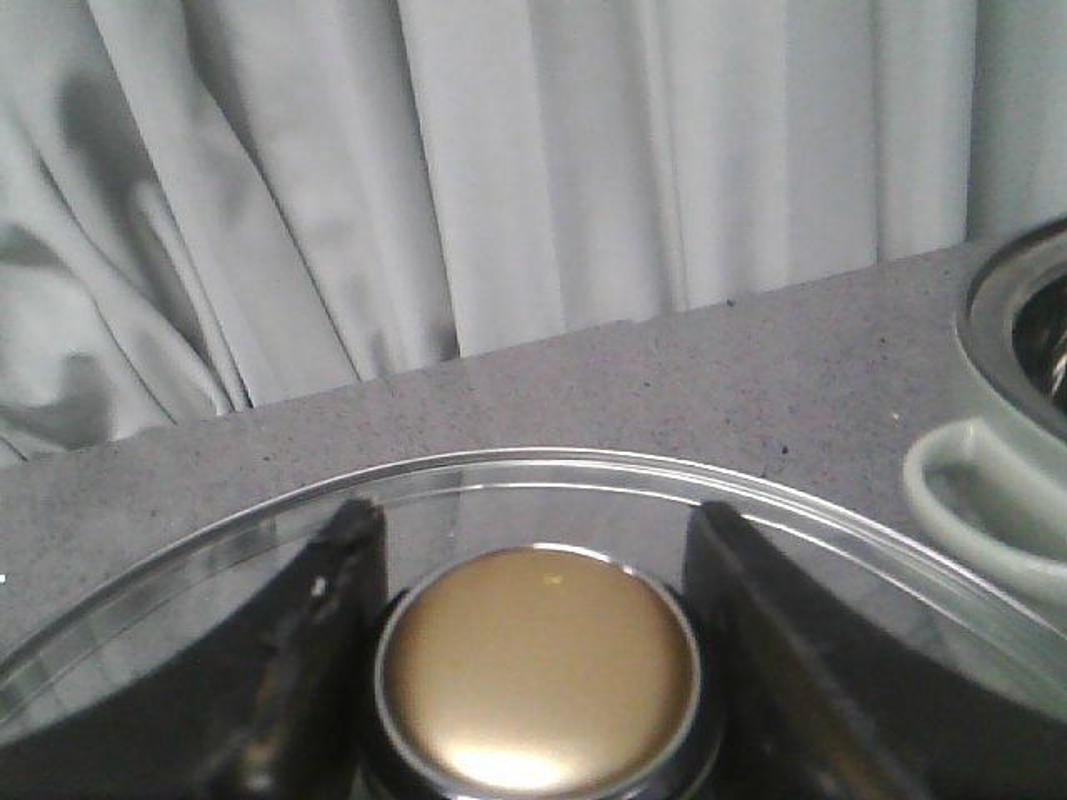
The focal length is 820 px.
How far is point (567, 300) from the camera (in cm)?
60.7
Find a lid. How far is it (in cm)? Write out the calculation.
Location: (539, 674)
Endpoints: (377, 670), (699, 670)
Apparent size = 699 − 377 = 322 px
True size ≈ 3.4 cm
Depth = focal length × true size / apparent size = 820 × 3.4 / 322 = 8.7 cm
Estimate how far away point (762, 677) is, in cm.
8.5
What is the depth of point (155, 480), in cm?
53.2
